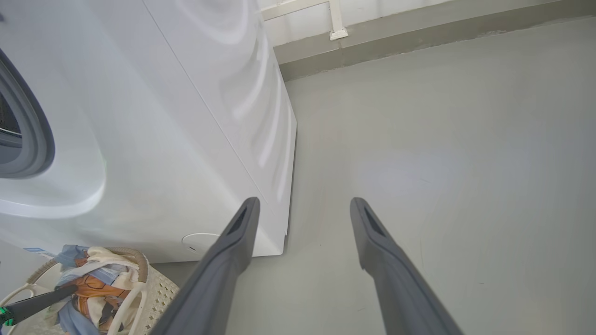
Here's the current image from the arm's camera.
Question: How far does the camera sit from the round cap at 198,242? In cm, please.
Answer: 38.1

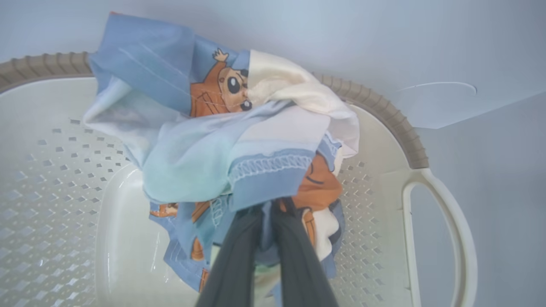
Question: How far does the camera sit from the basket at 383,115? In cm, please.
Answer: 14.3

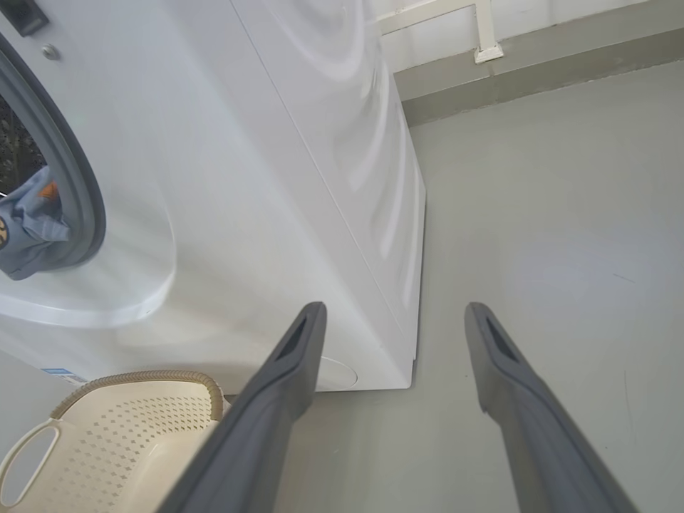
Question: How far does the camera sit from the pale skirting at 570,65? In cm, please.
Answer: 70.2

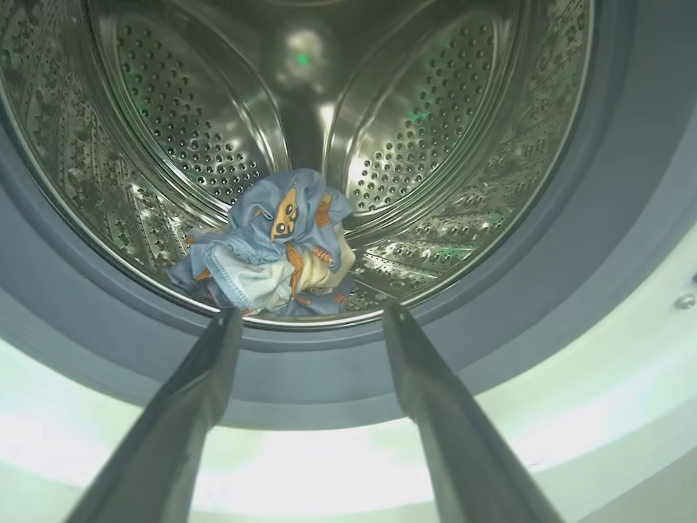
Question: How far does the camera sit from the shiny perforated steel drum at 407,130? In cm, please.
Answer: 45.7

